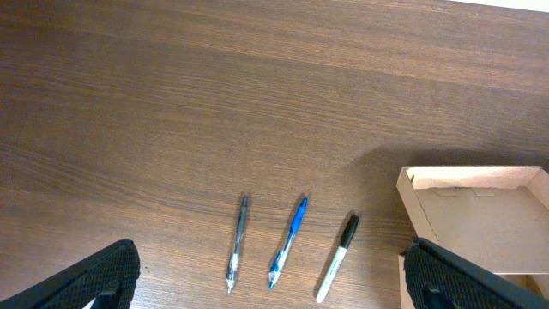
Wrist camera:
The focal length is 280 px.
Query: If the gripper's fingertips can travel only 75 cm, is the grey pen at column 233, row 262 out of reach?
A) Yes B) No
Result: B) No
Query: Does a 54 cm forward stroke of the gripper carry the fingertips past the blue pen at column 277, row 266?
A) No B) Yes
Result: B) Yes
